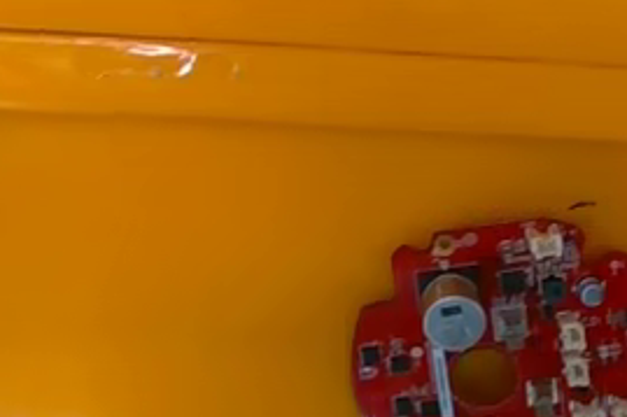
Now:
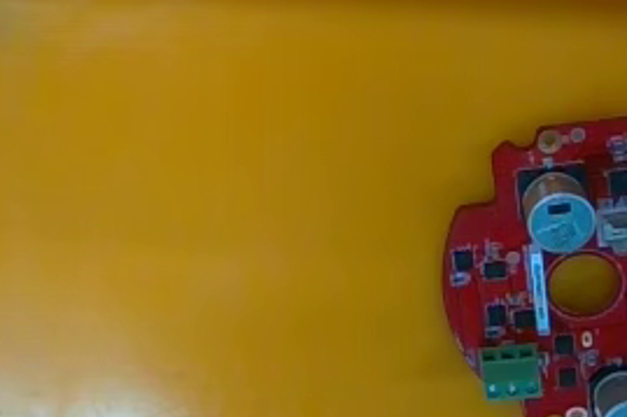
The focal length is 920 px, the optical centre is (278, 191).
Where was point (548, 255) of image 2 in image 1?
[447, 351]
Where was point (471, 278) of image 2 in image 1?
[379, 372]
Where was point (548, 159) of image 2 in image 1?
[444, 261]
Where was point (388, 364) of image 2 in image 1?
out of view
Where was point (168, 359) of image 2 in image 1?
out of view
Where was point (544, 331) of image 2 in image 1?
out of view
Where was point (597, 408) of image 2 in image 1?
out of view
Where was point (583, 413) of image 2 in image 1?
out of view
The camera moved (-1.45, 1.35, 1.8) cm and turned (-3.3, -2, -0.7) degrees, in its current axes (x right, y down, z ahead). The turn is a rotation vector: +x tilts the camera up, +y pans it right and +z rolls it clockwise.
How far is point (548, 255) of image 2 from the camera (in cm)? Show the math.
Same point in image 1: (447, 351)
Lens distortion: small
Without the rotation = (447, 351) rotated by (3.3, 2, 0.7) degrees = (477, 300)
Parallax in x = 477 − 548 = -71 px
Pixels from centre = 477 − 278 = 199 px
Depth = (focal length × move right − pixels from centre × move ahead) ÷ parallax = (920 × (-1.45) − 199 × 1.8) ÷ (-71) = (-1334 − 358.2) ÷ (-71) = -1692.2 ÷ (-71) = 23.8 cm
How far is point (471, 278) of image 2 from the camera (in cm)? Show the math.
Same point in image 1: (379, 372)
Lens distortion: small
Without the rotation = (379, 372) rotated by (3.3, 2, 0.7) degrees = (409, 320)
Parallax in x = 409 − 471 = -62 px
Pixels from centre = 409 − 278 = 131 px
Depth = (focal length × move right − pixels from centre × move ahead) ÷ parallax = (920 × (-1.45) − 131 × 1.8) ÷ (-62) = (-1334 − 235.8) ÷ (-62) = -1569.8 ÷ (-62) = 25.3 cm
